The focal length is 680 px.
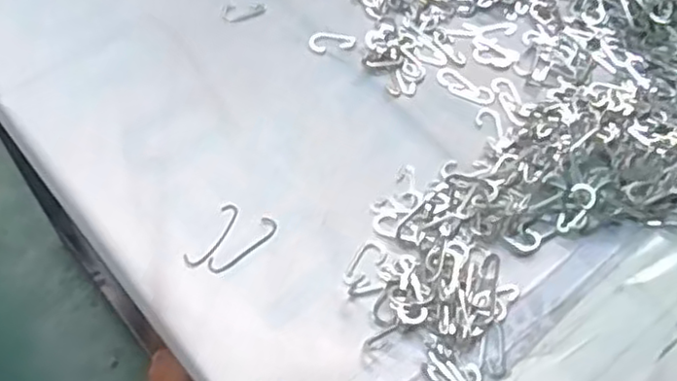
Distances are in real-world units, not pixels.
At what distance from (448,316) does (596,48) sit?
290mm

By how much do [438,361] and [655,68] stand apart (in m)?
0.32

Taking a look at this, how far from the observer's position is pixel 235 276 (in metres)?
0.45

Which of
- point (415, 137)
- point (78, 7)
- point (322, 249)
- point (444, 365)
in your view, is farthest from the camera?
point (78, 7)

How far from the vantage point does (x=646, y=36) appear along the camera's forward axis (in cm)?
57.2

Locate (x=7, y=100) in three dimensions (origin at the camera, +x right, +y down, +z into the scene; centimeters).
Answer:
(-25.0, -6.8, 51.6)

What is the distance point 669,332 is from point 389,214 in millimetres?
199

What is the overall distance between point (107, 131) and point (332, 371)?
0.24 m

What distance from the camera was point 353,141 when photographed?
1.675ft

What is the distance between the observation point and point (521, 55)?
0.57 metres

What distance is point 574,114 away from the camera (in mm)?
528

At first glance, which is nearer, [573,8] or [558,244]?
[558,244]

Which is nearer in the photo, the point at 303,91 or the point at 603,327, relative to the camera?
the point at 603,327

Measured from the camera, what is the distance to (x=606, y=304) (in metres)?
0.46

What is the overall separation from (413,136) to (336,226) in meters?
0.10

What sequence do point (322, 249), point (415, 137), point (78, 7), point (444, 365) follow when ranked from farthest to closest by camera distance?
point (78, 7) > point (415, 137) > point (322, 249) > point (444, 365)

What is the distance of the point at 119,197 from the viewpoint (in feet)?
1.55

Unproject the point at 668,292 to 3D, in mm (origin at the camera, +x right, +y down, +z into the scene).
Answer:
(223, 69, 463)

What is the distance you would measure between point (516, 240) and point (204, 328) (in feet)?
0.71

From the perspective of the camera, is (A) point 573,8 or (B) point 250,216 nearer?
(B) point 250,216

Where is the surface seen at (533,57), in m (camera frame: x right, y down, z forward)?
(0.162, -0.110, 0.567)

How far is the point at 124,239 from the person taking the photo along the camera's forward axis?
0.46 m

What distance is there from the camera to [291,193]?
48.2 centimetres
